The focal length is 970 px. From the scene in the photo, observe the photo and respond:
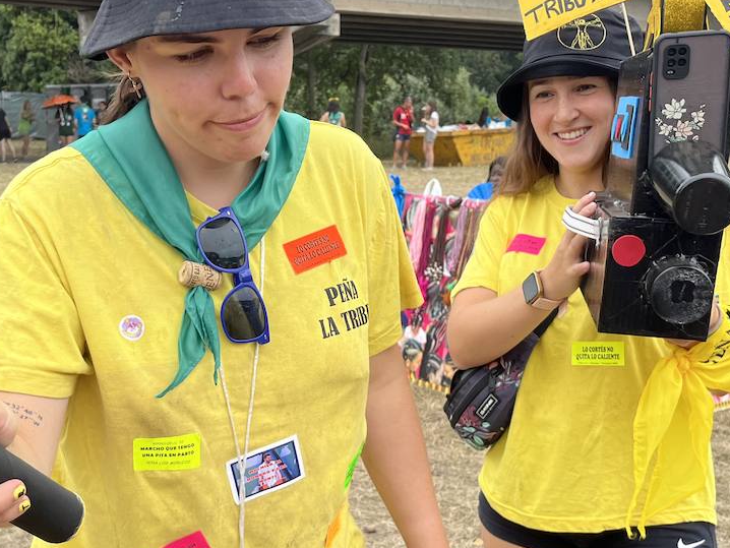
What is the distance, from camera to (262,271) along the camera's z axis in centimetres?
155

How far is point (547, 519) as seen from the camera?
207cm

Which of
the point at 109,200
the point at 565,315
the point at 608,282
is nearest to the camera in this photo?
the point at 109,200

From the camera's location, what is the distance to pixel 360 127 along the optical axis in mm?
39870

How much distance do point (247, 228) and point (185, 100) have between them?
0.78 ft

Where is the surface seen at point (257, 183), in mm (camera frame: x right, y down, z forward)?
(-176, -146, 1584)

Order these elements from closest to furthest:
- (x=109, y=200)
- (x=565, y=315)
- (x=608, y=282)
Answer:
(x=109, y=200)
(x=608, y=282)
(x=565, y=315)

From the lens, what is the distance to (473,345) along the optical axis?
2194 mm

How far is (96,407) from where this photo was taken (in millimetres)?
1450

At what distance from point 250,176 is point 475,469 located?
390 centimetres

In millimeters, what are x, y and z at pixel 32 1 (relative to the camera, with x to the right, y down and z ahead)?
(-9255, -7550, 26886)

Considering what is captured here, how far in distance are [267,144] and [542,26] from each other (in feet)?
3.06

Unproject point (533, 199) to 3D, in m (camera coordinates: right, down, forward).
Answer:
(0.39, -0.17, 2.36)

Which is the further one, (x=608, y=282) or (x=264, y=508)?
(x=608, y=282)

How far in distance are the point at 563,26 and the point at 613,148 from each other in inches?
14.4

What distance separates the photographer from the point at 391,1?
28.5 metres

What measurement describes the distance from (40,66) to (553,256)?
36.2 meters

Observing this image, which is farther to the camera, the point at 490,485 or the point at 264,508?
the point at 490,485

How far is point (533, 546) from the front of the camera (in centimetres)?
212

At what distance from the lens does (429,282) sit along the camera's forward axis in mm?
6508

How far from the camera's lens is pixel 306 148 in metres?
1.69

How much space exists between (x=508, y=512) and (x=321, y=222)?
878 mm

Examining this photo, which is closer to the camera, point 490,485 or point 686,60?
point 686,60
